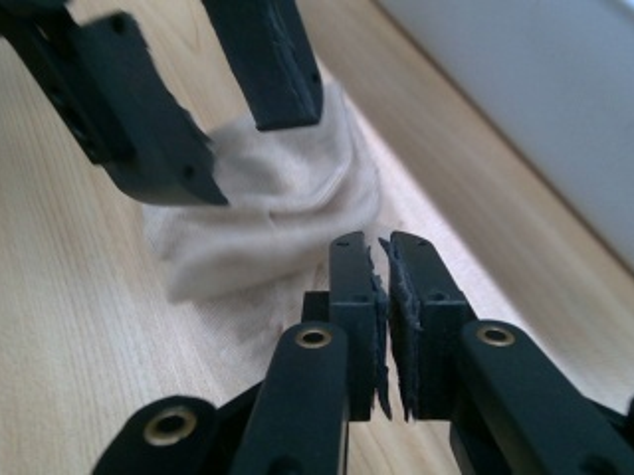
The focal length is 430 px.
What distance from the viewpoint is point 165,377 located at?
5.93 inches

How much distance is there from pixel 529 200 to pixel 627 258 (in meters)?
0.040

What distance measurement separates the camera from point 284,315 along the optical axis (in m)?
0.155

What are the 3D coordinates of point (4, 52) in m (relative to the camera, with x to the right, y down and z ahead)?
(-0.160, -0.095, 0.229)

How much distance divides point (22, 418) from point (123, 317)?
0.143 feet

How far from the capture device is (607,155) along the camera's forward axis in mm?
133

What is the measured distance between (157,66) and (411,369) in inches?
8.09

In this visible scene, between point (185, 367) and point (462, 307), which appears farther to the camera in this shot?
point (185, 367)

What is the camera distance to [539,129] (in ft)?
0.513

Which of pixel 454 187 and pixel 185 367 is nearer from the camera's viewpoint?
pixel 185 367

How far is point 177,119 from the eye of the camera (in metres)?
0.090

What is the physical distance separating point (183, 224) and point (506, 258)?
0.396 feet

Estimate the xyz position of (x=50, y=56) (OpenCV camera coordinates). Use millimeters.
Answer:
(-48, -33, 80)

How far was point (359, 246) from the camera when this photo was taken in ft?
0.283

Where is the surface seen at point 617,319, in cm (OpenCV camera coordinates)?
(10.7, 2.9, 14.7)

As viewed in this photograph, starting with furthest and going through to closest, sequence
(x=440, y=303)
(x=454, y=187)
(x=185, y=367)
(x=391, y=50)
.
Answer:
1. (x=391, y=50)
2. (x=454, y=187)
3. (x=185, y=367)
4. (x=440, y=303)

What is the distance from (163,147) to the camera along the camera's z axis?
88mm

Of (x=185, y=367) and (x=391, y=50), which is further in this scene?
(x=391, y=50)

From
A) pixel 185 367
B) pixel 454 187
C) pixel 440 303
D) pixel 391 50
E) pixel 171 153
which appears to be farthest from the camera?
pixel 391 50

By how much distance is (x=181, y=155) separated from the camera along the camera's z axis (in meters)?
0.091

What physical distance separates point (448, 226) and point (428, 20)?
93 millimetres

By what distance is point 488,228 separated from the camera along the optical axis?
166mm

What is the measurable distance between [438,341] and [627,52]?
101mm
